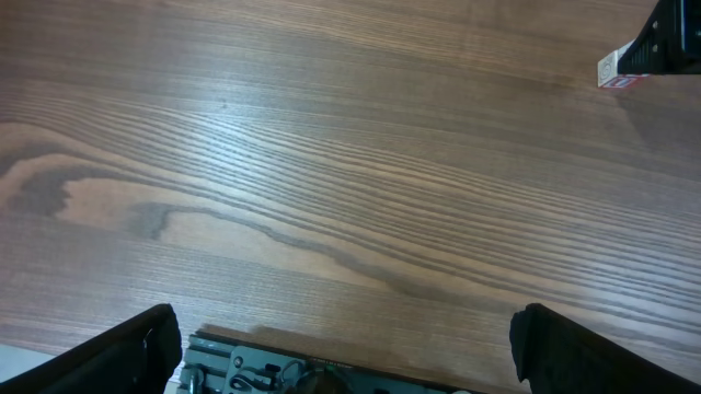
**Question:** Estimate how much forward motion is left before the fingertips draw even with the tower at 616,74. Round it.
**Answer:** The tower at 616,74 is 13 inches ahead.

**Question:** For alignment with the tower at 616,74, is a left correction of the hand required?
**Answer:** no

